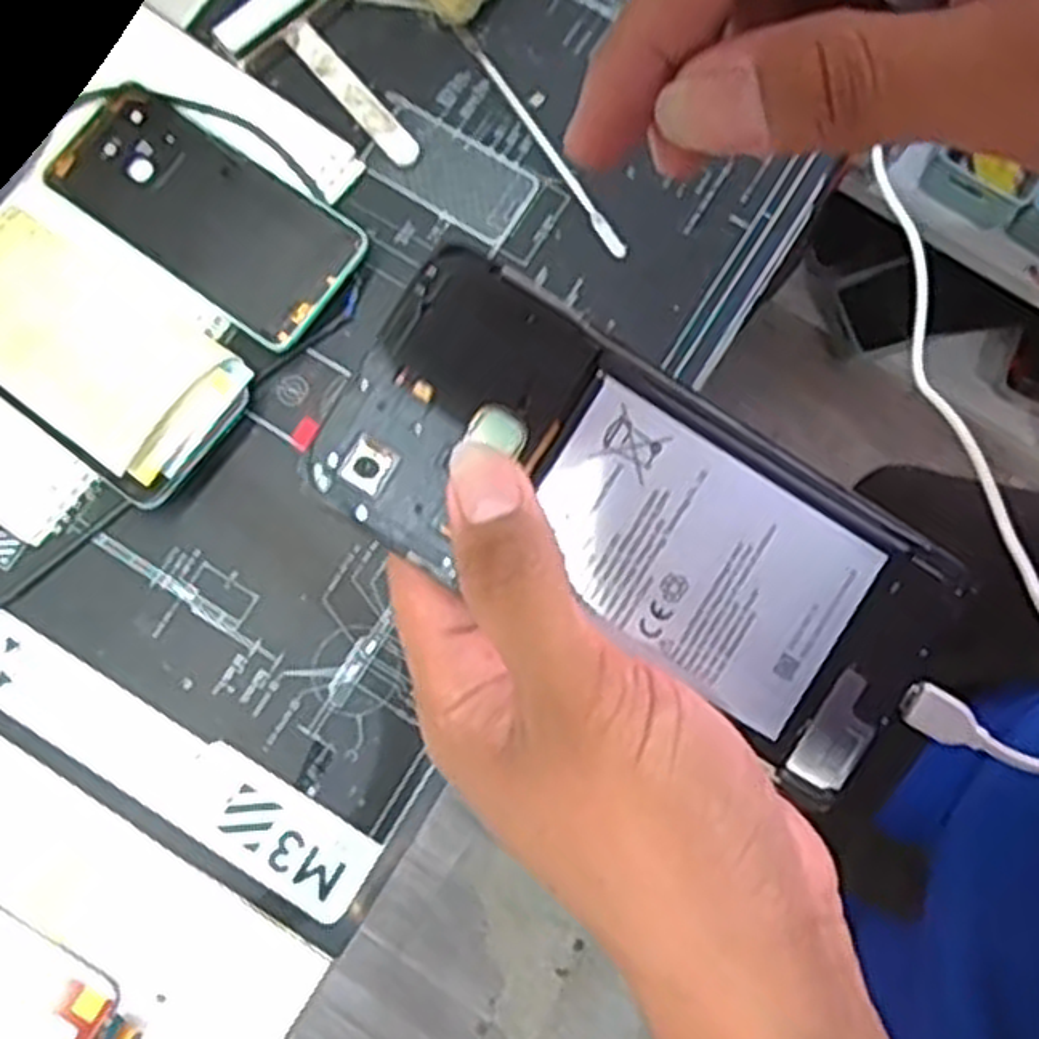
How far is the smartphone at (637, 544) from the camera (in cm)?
25.7
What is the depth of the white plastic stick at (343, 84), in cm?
55.2
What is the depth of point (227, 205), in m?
0.528
